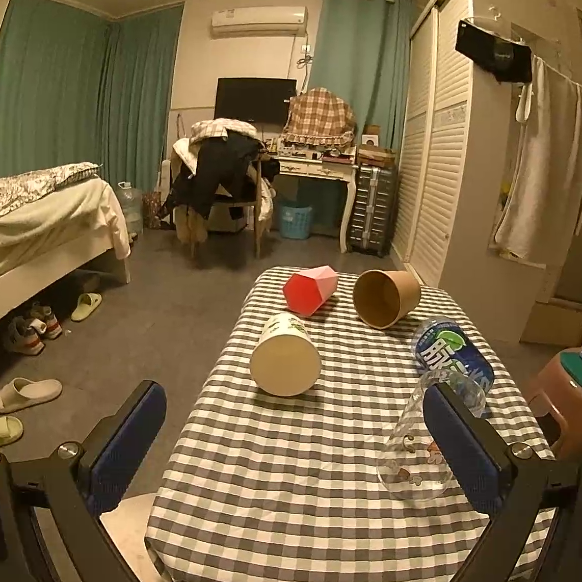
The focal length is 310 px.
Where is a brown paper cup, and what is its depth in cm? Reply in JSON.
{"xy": [385, 298], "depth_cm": 50.0}
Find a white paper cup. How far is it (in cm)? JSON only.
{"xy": [287, 362], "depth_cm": 29.9}
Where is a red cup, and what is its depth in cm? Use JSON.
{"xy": [310, 290], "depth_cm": 45.8}
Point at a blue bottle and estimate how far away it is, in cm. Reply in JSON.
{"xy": [451, 354], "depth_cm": 30.1}
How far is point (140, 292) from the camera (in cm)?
154.8
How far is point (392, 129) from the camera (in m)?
2.36
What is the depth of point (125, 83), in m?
2.46
